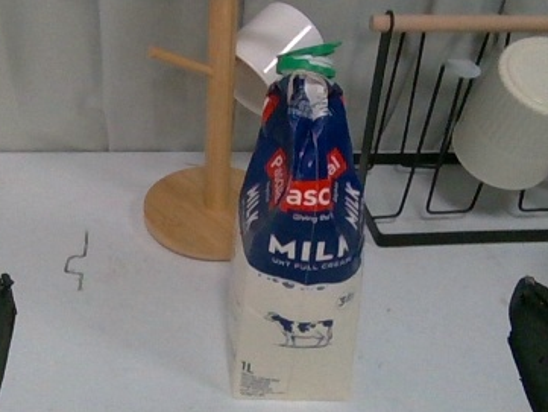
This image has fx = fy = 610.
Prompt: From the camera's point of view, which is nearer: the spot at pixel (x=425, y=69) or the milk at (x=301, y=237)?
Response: Going with the milk at (x=301, y=237).

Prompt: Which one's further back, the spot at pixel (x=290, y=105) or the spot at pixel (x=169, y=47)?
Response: My answer is the spot at pixel (x=169, y=47).

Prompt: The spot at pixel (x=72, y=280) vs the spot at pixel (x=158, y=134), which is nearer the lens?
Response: It's the spot at pixel (x=72, y=280).

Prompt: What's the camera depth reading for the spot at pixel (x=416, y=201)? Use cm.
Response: That's 57.7 cm.

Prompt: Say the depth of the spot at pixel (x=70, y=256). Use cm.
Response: Looks like 47.7 cm.

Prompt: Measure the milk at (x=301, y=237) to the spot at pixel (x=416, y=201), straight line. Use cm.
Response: Around 29.4 cm, point to point.

